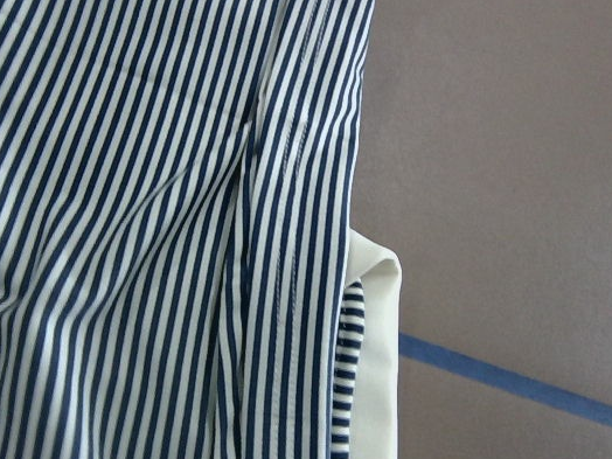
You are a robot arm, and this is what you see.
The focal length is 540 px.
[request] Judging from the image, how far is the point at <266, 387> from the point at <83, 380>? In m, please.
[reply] 0.070 metres
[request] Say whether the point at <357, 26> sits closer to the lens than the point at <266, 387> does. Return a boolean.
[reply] false
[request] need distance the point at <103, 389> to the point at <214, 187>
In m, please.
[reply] 0.094 metres
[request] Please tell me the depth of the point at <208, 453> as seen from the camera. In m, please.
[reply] 0.207 metres
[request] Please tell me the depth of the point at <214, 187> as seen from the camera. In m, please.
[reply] 0.237 metres
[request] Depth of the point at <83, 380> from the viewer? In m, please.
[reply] 0.205 metres
